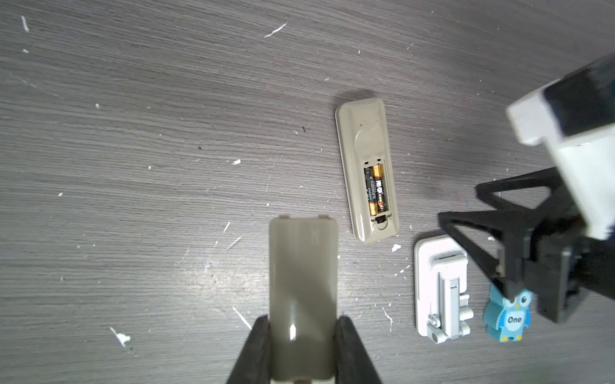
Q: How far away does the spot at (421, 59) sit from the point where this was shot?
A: 27.1 centimetres
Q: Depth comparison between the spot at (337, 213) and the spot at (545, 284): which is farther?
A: the spot at (337, 213)
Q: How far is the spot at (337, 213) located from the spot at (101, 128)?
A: 22.1 centimetres
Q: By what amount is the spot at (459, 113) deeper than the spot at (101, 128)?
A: 9.1 centimetres
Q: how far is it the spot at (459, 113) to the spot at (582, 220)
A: 16.2 centimetres
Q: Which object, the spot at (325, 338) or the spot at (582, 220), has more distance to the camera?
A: the spot at (582, 220)
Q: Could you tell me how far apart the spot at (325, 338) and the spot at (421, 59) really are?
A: 28.1 centimetres
